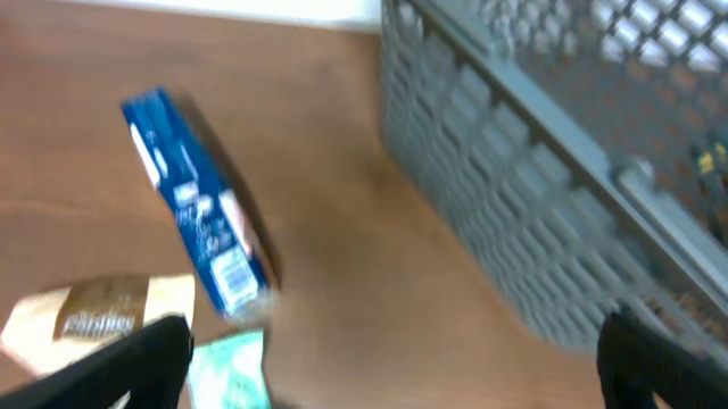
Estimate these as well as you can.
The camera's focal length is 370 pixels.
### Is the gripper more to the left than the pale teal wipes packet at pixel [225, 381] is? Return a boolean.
false

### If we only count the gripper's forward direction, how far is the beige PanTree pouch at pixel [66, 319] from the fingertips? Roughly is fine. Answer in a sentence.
The axial distance from the jaws to the beige PanTree pouch at pixel [66, 319] is 18 centimeters.

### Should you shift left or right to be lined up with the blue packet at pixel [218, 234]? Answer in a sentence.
In the photo, the blue packet at pixel [218, 234] is found to the left of the gripper.

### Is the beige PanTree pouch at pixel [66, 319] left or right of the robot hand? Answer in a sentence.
Measured against the claw, the beige PanTree pouch at pixel [66, 319] lies left.

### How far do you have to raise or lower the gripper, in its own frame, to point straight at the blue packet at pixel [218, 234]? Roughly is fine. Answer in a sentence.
The TCP, moving up or down in the gripper's frame to center on the blue packet at pixel [218, 234], needs to go 11 centimeters down.

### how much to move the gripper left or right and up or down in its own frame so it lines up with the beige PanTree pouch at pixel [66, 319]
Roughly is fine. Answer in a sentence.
The in-plane displacement from the gripper axis to the beige PanTree pouch at pixel [66, 319] amounts to 28 centimeters left and 17 centimeters down.

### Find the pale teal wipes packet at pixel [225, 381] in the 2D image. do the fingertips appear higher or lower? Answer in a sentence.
The fingertips are higher in the 2D image.

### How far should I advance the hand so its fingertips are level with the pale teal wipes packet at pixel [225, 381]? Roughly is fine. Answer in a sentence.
The remaining forward travel before the fingers are even with the pale teal wipes packet at pixel [225, 381] is 16 centimeters.

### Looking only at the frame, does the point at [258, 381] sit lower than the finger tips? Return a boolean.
True.

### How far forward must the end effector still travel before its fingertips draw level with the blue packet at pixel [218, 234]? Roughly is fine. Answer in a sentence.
Along where the gripper points, the separation between its tips and the blue packet at pixel [218, 234] is 24 centimeters.

